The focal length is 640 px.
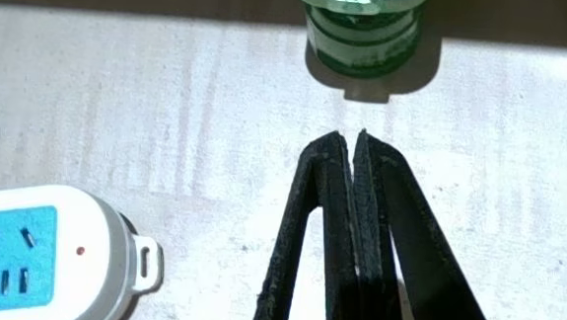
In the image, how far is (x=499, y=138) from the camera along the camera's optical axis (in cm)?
23.0

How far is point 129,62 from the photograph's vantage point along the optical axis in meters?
0.269

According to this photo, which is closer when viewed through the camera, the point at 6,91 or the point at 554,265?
the point at 554,265

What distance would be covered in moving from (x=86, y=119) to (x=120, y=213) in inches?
1.83

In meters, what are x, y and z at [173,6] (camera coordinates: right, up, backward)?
(-0.048, 0.066, -0.276)

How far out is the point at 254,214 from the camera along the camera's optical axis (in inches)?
9.17

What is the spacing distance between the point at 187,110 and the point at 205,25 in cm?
4.0

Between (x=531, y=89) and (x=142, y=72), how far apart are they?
0.508 ft

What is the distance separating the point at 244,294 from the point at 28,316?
0.232ft

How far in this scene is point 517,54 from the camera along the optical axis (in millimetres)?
243

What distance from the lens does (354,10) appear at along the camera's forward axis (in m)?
0.187

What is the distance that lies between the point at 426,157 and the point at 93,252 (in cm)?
12.2

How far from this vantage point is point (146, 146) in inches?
9.91

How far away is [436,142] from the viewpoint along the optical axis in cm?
23.3

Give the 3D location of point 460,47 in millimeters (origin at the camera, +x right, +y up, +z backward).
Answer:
(69, 44, -248)

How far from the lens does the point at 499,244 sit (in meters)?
0.214

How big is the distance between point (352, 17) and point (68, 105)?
13.0cm

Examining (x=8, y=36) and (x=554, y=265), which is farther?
(x=8, y=36)

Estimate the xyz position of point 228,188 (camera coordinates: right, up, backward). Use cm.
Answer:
(-2.1, -1.1, -23.9)

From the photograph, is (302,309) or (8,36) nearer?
(302,309)

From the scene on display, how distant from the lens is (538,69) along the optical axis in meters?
0.239
